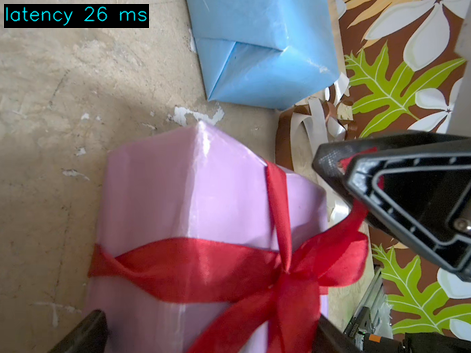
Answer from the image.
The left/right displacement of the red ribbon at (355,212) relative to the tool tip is 0.080 metres right.
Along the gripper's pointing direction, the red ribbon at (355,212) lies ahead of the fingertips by 0.044 metres.
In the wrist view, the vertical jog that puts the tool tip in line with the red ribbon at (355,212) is 0.024 metres up.
